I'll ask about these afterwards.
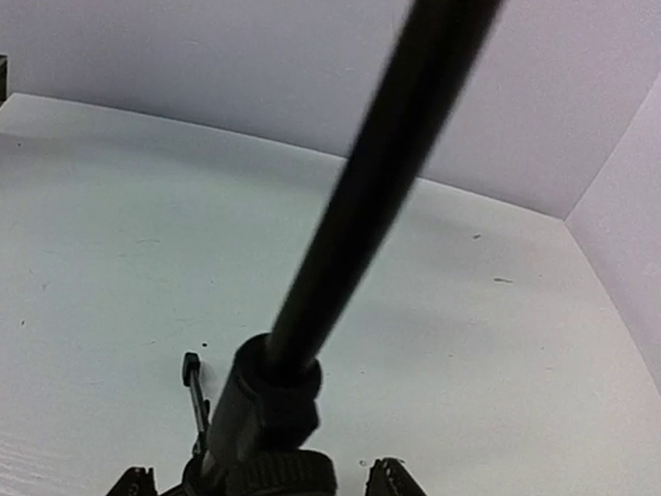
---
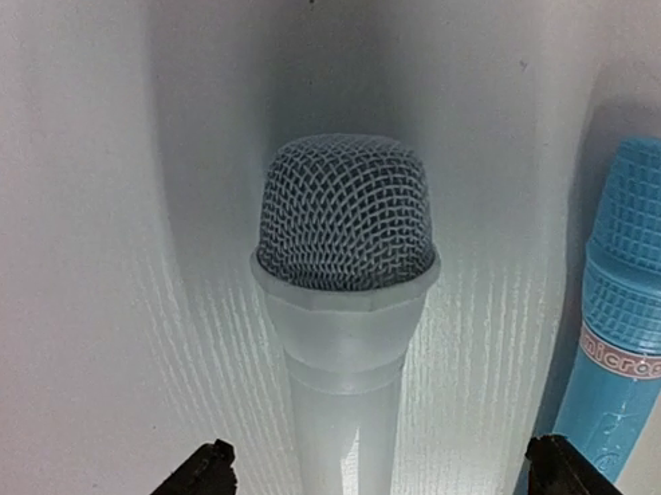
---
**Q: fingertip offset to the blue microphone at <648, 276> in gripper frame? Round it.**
right 3 in; up 1 in; forward 1 in

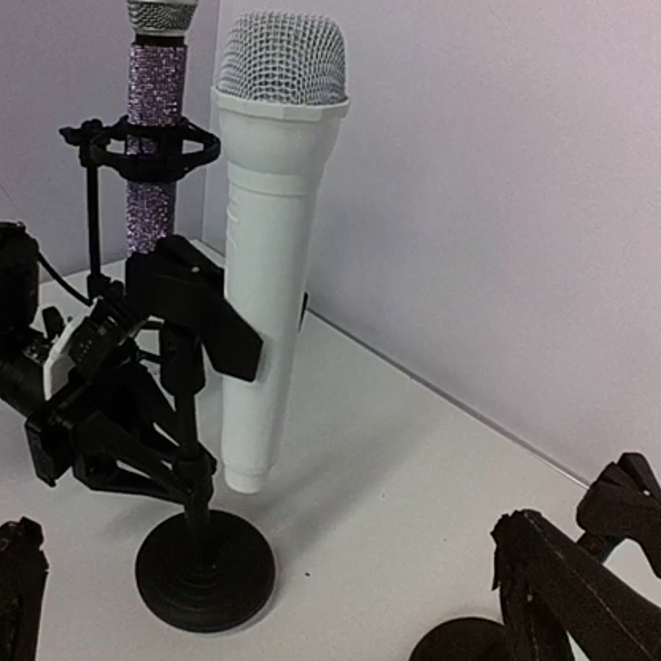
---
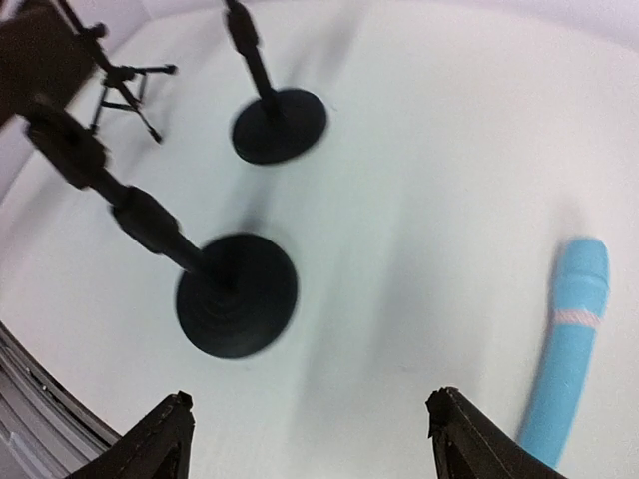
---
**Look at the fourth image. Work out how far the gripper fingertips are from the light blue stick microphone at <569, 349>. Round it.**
about 8 in

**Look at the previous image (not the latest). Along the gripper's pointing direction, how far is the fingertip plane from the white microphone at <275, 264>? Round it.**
about 5 in

